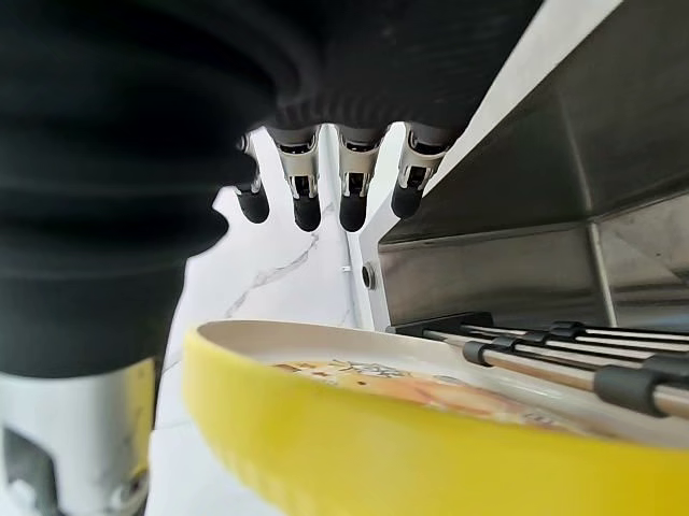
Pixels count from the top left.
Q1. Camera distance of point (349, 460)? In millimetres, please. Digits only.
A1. 68

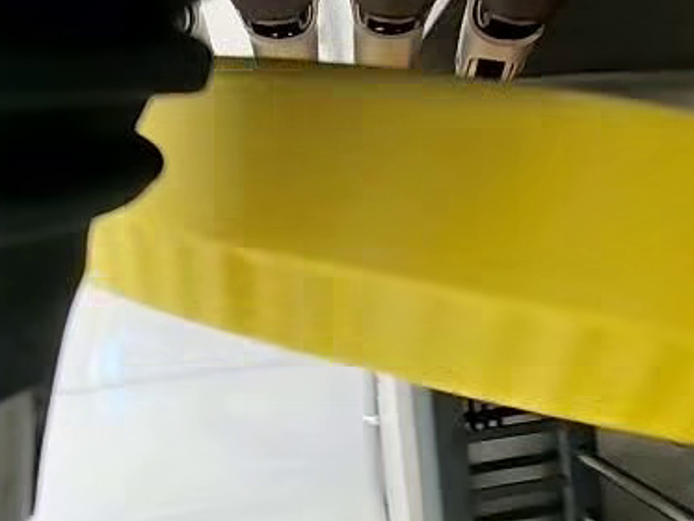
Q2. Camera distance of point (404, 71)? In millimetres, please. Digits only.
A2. 87

